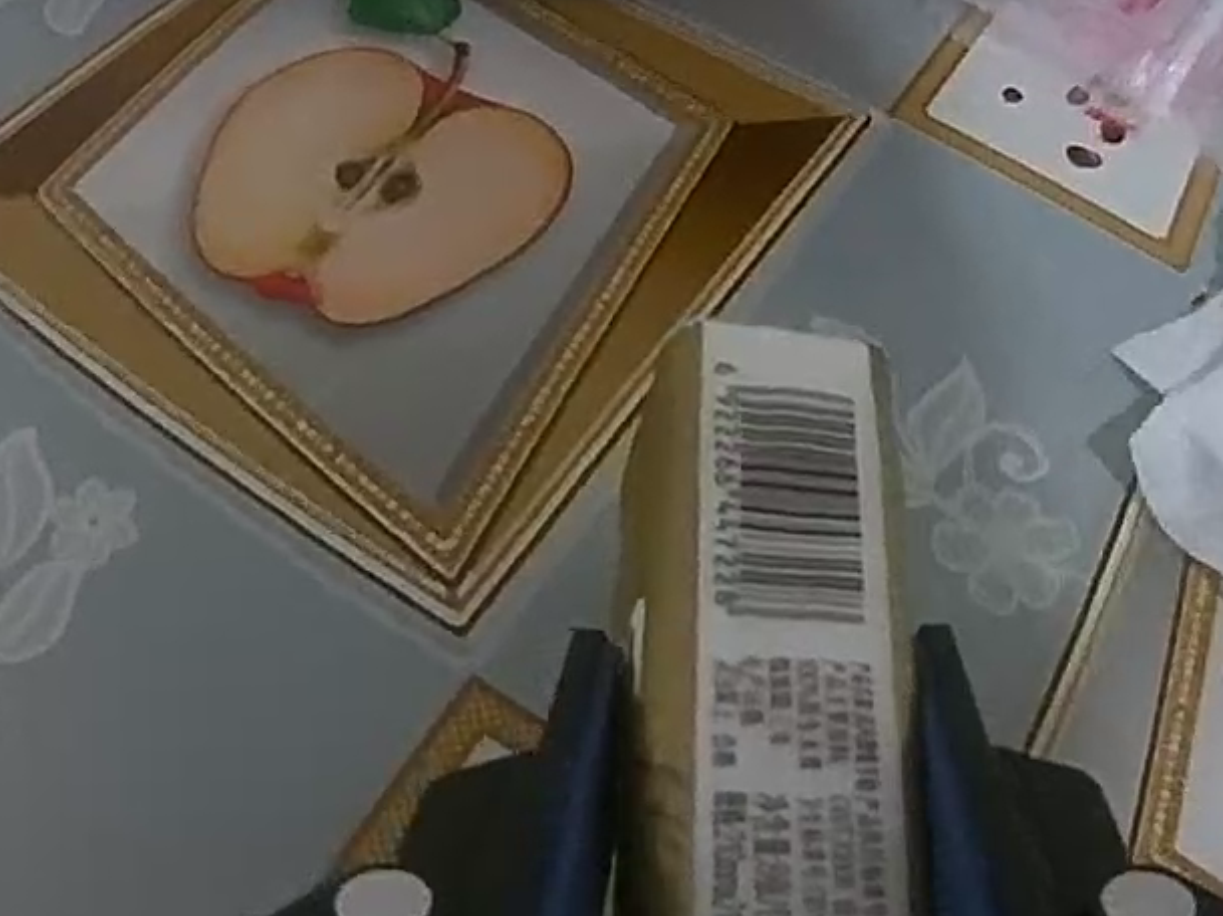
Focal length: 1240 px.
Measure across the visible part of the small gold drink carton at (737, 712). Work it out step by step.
Real size ≈ 2.4 cm
Opposite edges: (634, 708), (907, 720)
Size in pixels = √((907 − 634)² + (720 − 708)²) = 273 px
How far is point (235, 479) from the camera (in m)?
0.17
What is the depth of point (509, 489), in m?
0.18
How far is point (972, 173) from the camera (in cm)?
24.7
